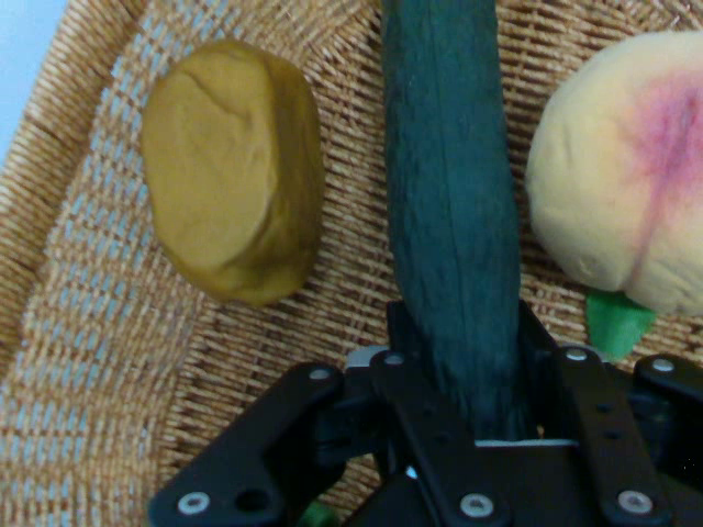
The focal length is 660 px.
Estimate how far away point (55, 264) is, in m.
0.223
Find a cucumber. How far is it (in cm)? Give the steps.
Pixel: (445, 165)
Edges: (389, 223), (516, 213)
Apparent span = sqrt((516 - 389)^2 + (223 - 213)^2) = 127 px
True span: about 3.4 cm
Depth = focal length * true span / apparent span = 660 * 3.4 / 127 = 17.7 cm
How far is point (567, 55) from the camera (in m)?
0.239
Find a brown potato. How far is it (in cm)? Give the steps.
Pixel: (237, 169)
Edges: (220, 40), (247, 303)
Apparent span = sqrt((247 - 220)^2 + (303 - 40)^2) = 264 px
True span: about 8.6 cm
Depth = focal length * true span / apparent span = 660 * 8.6 / 264 = 21.5 cm
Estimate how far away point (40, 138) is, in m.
0.209
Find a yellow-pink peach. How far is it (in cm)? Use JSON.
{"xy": [627, 188], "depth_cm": 16.4}
